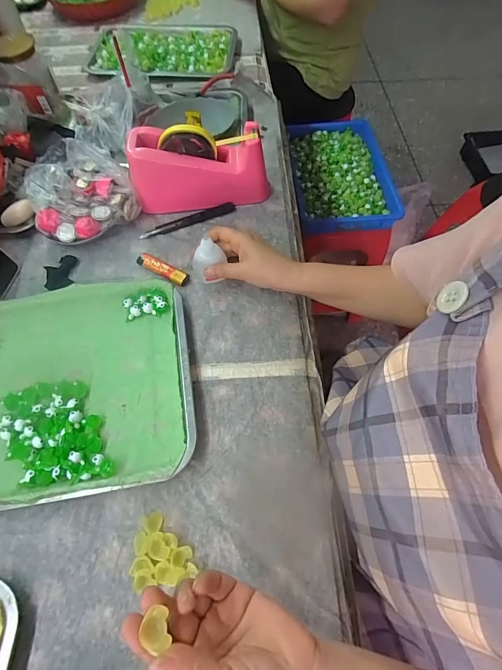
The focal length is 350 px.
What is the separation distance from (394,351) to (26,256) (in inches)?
19.92

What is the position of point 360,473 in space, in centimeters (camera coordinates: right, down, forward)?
(8.6, 10.8, 30.1)

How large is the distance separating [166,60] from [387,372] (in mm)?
741

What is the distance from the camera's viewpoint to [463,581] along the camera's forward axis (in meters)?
0.224

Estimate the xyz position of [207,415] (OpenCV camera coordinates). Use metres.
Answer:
(-0.051, 0.090, 0.412)

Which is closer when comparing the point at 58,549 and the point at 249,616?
the point at 249,616

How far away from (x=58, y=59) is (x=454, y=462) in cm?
98.2

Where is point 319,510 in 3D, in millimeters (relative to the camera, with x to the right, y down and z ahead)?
(67, 174, 381)

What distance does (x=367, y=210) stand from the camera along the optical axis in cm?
84.1

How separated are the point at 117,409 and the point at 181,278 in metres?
0.186

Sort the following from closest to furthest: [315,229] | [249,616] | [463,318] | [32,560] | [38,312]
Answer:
[463,318], [249,616], [32,560], [38,312], [315,229]

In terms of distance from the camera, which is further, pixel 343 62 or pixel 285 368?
pixel 343 62

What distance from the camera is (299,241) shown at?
1.734 ft

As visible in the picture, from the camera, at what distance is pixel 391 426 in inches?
10.92

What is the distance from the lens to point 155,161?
1.485 ft

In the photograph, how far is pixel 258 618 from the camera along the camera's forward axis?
272 millimetres

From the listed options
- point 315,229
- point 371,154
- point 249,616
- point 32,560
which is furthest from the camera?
point 371,154

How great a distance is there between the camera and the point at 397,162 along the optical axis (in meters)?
1.509

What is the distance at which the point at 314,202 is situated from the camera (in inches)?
33.58

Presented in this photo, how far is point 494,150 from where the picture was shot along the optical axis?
1514mm

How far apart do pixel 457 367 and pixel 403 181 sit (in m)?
1.548

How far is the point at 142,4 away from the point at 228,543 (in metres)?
1.126

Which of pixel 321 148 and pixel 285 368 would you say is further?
pixel 321 148
